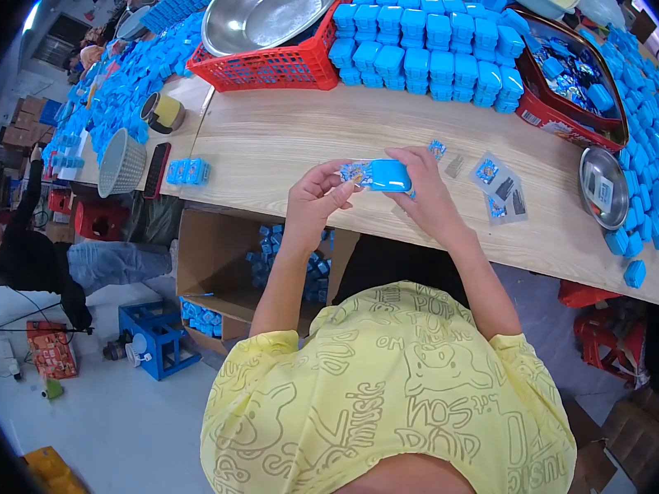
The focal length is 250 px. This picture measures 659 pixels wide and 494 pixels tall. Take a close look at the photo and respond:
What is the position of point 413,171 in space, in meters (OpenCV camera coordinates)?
(0.098, -0.089, 0.278)

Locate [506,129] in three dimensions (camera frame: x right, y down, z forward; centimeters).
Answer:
(33.2, -22.5, 35.3)

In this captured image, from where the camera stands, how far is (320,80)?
440 mm

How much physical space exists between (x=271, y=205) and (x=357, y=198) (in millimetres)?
171

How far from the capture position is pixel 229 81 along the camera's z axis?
504 mm

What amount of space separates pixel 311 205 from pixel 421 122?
278 millimetres

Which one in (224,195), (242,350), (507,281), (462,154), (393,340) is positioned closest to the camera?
(393,340)

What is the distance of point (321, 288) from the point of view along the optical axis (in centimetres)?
113.1

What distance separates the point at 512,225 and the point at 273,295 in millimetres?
414

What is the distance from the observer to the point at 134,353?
3.548 feet

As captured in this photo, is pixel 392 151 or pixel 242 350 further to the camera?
pixel 242 350

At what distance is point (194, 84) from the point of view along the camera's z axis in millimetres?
585

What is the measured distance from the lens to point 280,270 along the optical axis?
1.127 ft

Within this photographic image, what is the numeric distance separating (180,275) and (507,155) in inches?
42.63

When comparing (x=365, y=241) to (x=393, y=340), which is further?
(x=365, y=241)

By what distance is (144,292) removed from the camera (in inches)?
57.69

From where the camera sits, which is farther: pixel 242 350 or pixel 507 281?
pixel 507 281

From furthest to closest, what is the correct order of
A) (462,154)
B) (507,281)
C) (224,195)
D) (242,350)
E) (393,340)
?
(507,281)
(224,195)
(462,154)
(242,350)
(393,340)

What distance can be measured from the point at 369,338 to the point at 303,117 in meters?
0.437

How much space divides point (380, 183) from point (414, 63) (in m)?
0.236

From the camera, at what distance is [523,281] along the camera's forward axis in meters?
0.954

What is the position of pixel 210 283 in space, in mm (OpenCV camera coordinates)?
(-536, 165, 1040)

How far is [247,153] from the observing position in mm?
504
